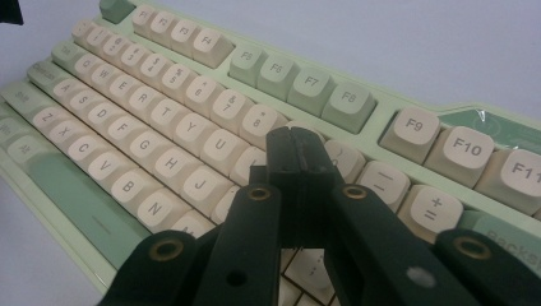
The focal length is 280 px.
Check: the keyboard at [158, 96] nearer than 20 centimetres to camera? Yes or no? Yes
What is the depth value of point [174, 17]? 16.6 centimetres
Ranking point [263, 189] and point [357, 177] by distance from the camera, which comes out farther? Point [357, 177]
From where this photo was taken, how far away is point [391, 63]? 17.5 centimetres
is point [133, 174] closer than 6 centimetres to the camera
Yes or no? No
Measure how far point [368, 19] and the keyboard at [158, 96] are from each other. 15.4 centimetres
